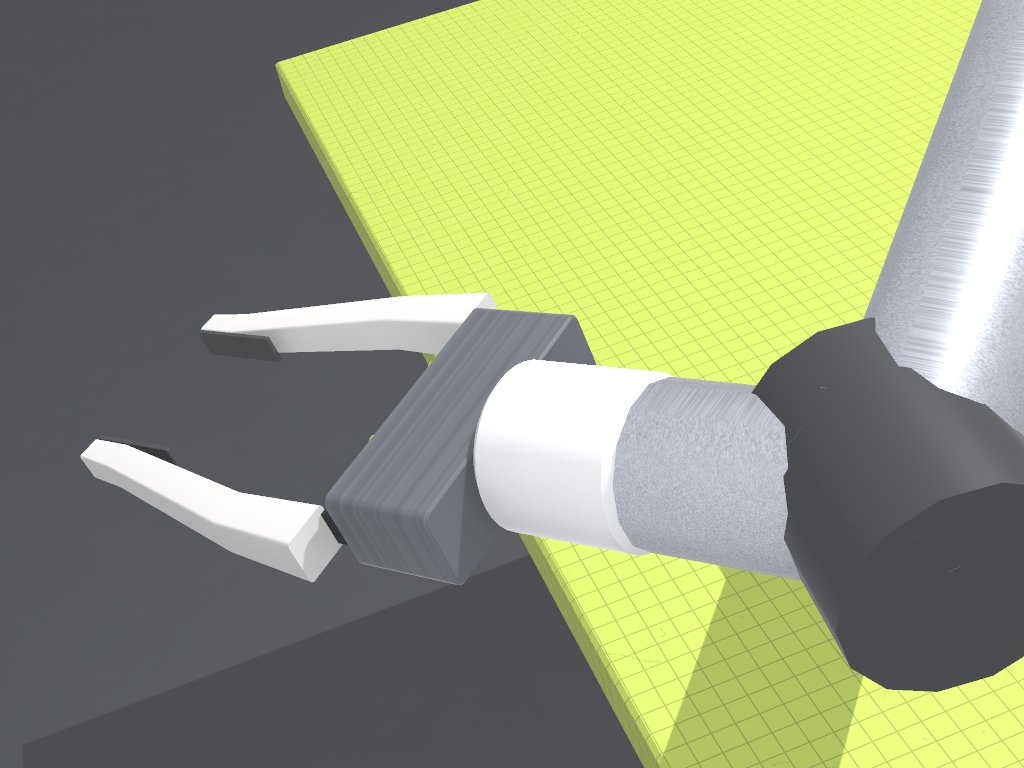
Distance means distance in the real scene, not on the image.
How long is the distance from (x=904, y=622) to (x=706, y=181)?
1.620 feet

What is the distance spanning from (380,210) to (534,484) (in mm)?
467

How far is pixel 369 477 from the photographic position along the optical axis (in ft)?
1.361

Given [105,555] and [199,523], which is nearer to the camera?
[199,523]

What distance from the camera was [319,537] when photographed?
42.5cm

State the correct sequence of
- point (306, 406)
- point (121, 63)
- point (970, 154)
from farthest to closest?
point (121, 63) → point (306, 406) → point (970, 154)

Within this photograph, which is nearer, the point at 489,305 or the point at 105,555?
the point at 489,305

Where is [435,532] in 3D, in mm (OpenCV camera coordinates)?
(-21, 41, 397)

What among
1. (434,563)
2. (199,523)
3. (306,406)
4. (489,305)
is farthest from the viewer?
(306,406)

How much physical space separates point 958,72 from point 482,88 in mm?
569

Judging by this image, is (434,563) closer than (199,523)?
Yes

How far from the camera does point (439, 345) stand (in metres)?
0.486

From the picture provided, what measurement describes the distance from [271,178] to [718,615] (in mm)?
1909

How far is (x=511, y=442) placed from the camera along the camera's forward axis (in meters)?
0.396

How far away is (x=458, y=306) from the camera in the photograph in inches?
18.91

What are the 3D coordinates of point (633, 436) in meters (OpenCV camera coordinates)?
(0.032, 0.014, 0.376)

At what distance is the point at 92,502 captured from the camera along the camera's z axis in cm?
173.0

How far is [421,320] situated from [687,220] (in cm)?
31.4

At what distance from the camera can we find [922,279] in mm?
358

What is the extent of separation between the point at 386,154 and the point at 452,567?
526mm

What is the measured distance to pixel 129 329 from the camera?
203.7 centimetres

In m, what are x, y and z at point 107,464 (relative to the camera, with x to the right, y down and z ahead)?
(-0.139, 0.028, 0.489)

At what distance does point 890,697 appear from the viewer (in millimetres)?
491
